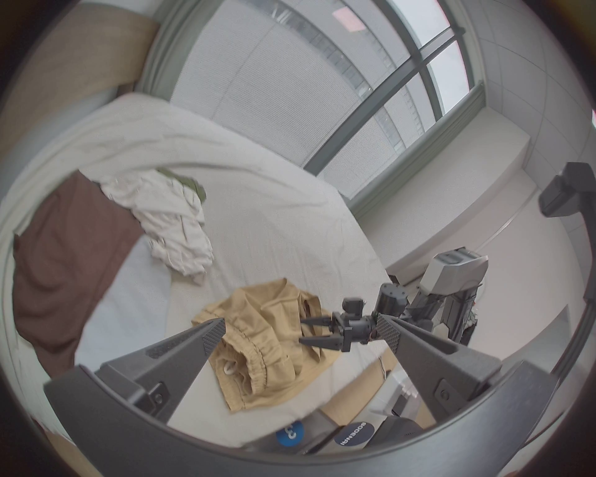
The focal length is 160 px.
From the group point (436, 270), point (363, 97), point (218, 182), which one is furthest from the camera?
point (363, 97)

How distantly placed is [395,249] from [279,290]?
1961mm

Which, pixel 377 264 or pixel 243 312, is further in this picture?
pixel 377 264

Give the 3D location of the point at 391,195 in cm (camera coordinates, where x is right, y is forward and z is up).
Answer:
(127.3, 194.9, 58.6)

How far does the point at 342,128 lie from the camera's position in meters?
1.277

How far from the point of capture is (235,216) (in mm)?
491

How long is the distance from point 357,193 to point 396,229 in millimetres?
699

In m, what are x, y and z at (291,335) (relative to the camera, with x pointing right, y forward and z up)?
(-0.013, 0.289, -0.191)

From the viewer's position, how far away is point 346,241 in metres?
0.963

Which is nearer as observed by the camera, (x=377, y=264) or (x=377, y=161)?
(x=377, y=264)

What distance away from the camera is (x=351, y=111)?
3.884ft

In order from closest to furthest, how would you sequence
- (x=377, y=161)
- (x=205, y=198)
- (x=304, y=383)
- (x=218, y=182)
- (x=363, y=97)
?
(x=304, y=383)
(x=205, y=198)
(x=218, y=182)
(x=363, y=97)
(x=377, y=161)

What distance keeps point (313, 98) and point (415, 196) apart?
1.639 meters

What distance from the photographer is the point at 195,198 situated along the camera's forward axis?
0.381 m

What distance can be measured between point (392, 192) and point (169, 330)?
7.820 ft

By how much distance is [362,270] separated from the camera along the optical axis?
0.857 metres

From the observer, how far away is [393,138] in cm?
138.6

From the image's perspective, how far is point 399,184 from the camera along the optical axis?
5.953 ft

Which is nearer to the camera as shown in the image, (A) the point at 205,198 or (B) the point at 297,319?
(B) the point at 297,319

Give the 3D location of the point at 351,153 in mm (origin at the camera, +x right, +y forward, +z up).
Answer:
(548, 1461, 856)

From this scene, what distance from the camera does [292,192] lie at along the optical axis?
2.901ft

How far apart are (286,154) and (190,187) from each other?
1.188 metres

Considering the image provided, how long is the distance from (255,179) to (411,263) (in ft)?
8.124
